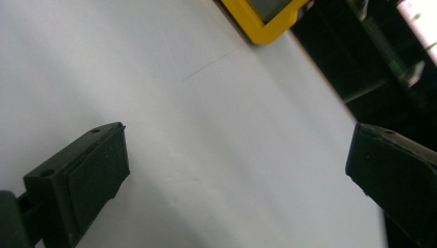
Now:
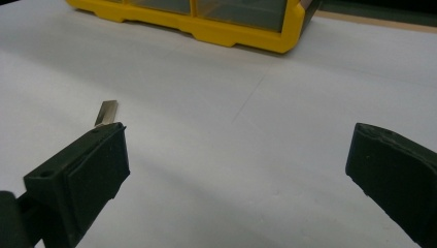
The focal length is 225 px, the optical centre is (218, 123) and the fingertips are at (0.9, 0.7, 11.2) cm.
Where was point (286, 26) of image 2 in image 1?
[274, 22]
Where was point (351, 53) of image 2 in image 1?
[295, 82]
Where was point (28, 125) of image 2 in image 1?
out of view
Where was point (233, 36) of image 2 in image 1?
out of view
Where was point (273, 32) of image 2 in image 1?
[259, 19]
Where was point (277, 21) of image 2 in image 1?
[267, 11]
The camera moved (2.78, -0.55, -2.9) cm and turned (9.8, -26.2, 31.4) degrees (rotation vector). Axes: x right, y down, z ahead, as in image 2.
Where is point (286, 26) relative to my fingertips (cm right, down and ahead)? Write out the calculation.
Match in image 1: (274, 22)
Lens distortion: small
With the camera's turn undone = (274, 22) rotated by (-9.8, 26.2, -31.4) degrees = (327, 6)
Shift in x = 327 - 286 = 41 px
Pixels from centre = 327 - 218 = 109 px
Depth = (focal length × move right - pixels from centre × move ahead) / shift = (225 × 2.78 - 109 × (-2.9)) / 41 = (625.5 - (-316.1)) / 41 = 941.6 / 41 = 23.0 cm
Right of the camera = (x - centre x) × depth / focal length = (286 - 218) × 23.0 / 225 = 7.0 cm
Down from the camera = (y - centre y) × depth / focal length = (26 - 123) × 23.0 / 225 = -9.9 cm
Offset = (right, down, depth) - fingertips = (7.0, -9.9, 23.0) - (0.9, 0.7, 11.2) = (6.1, -10.6, 11.8) cm
Between the fingers? no
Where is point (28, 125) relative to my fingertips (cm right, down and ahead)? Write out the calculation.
Match in image 1: out of view, so can't triangulate
Depth by eye ≈ 18.6 cm
Right of the camera ≈ -15.9 cm
Down from the camera ≈ 0.1 cm
Offset = (right, down, depth) - fingertips = (-15.9, 0.1, 18.6) - (0.9, 0.7, 11.2) = (-16.8, -0.6, 7.4) cm
Between the fingers? no
